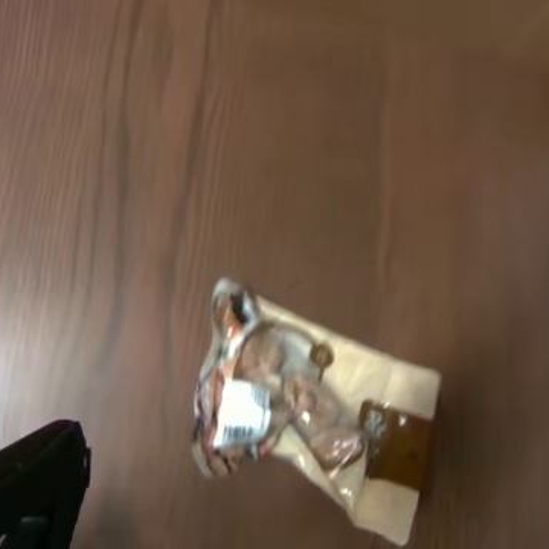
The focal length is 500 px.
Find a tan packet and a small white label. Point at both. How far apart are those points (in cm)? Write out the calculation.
Tan packet: at (307, 398), depth ≈ 41.0 cm
Small white label: at (246, 409), depth ≈ 37.5 cm
Offset in the image plane ≈ 4.7 cm
Depth offset = 41.0 - 37.5 = 3.5 cm
Distance = √(offset in the image plane² + depth offset²) = √(4.7² + 3.5²) = 5.9 cm
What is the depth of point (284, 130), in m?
0.484
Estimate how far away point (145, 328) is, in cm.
41.5
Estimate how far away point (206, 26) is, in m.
0.484
